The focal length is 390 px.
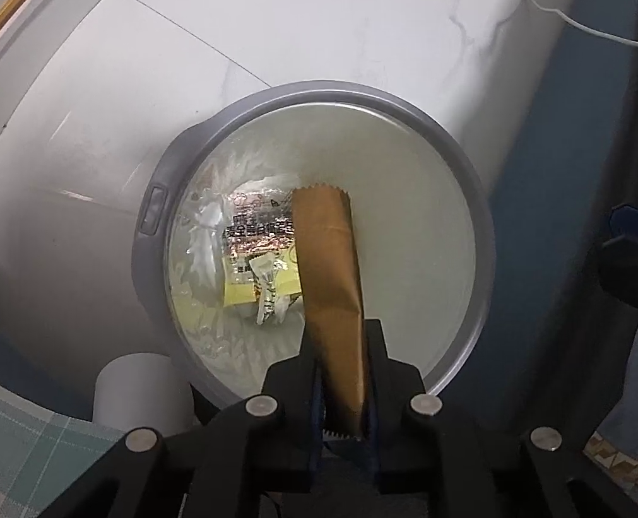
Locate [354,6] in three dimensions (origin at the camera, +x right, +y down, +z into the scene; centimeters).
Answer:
(4.5, -33.8, 44.2)

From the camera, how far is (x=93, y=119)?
373 millimetres

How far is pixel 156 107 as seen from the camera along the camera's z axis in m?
0.393

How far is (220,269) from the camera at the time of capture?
0.381m

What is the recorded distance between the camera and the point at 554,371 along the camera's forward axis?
0.764 ft

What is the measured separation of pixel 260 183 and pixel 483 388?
28.4 centimetres

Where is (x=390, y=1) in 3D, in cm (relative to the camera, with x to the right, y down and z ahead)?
(9.8, -36.2, 45.4)

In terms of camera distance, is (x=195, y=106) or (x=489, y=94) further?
(x=489, y=94)

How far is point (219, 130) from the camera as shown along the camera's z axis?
17.7 cm

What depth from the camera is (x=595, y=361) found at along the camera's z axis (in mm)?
206

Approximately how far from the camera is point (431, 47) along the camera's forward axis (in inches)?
18.71

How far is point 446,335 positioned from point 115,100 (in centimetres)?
41.7

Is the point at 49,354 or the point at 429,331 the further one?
the point at 49,354

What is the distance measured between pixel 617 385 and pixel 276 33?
49.4 cm

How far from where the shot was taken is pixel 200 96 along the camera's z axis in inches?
15.98

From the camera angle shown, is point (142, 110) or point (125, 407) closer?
point (125, 407)

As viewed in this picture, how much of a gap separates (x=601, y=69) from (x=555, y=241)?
0.832 feet

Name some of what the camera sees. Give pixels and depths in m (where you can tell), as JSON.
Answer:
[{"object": "bin", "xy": [473, 210], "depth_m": 0.233}, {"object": "brown packet", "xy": [331, 286]}]
